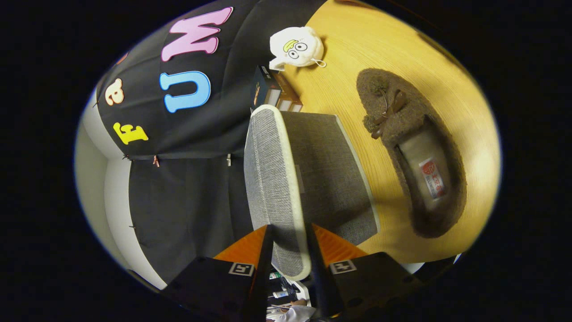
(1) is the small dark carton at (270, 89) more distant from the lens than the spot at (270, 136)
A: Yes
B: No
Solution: A: Yes
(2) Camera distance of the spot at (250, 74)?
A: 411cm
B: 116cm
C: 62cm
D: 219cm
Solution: C: 62cm
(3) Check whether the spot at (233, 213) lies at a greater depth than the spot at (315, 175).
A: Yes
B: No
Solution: A: Yes
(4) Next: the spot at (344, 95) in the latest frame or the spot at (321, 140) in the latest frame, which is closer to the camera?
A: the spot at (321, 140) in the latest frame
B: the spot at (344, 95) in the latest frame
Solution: A: the spot at (321, 140) in the latest frame
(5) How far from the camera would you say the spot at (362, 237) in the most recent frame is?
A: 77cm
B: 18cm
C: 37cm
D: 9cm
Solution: B: 18cm
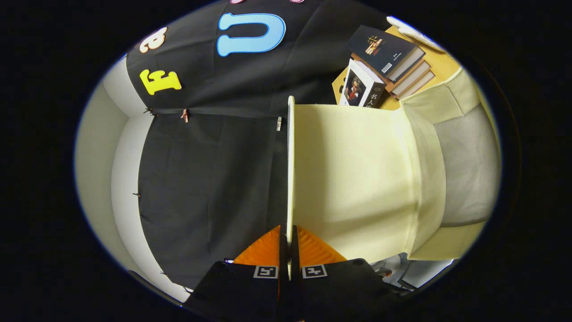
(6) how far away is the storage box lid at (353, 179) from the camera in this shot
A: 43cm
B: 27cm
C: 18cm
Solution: C: 18cm
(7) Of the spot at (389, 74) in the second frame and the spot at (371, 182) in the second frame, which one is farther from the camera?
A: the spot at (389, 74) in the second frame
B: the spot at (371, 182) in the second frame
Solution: A: the spot at (389, 74) in the second frame
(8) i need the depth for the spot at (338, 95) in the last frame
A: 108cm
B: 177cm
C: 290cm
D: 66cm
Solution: D: 66cm
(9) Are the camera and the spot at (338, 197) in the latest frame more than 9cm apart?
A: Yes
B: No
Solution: A: Yes
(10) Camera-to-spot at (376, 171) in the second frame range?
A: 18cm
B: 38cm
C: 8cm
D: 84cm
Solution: A: 18cm
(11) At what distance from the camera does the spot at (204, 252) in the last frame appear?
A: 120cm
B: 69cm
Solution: B: 69cm
